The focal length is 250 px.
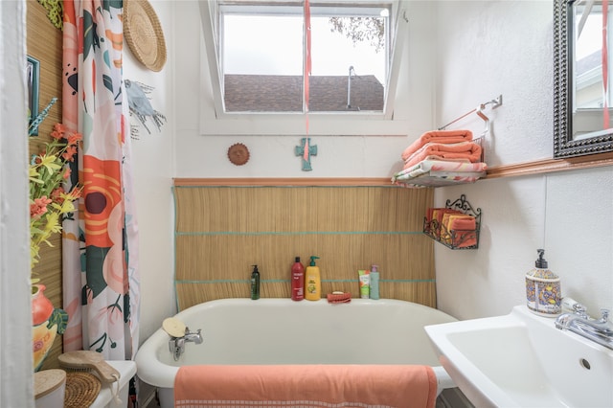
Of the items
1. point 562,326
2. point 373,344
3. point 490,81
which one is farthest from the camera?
point 373,344

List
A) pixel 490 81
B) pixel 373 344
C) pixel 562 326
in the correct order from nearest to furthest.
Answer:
1. pixel 562 326
2. pixel 490 81
3. pixel 373 344

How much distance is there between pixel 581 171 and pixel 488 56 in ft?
2.49

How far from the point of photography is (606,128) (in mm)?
724

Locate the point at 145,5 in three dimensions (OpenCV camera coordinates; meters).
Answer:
(-0.89, -1.09, 1.40)

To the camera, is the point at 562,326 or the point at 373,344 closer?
the point at 562,326

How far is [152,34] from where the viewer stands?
1.46 meters

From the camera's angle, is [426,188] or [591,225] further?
[426,188]

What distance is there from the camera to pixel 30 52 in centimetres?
80

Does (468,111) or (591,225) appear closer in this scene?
(591,225)

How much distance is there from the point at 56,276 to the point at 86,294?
115mm

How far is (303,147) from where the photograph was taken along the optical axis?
1.78 meters

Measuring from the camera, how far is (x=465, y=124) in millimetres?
1451

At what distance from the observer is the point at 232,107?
1.86 m

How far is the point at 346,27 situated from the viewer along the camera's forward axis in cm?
179

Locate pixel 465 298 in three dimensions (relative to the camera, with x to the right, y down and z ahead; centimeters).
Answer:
(89, 53, 142)

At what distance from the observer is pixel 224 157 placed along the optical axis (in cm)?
178

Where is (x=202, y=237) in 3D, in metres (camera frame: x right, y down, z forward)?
(-0.72, 0.23, 1.76)

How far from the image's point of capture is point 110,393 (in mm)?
767

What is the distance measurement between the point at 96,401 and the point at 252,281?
3.35 ft

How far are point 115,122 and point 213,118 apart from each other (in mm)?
870

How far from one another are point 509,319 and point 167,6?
2.48 metres

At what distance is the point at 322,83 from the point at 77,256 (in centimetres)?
169
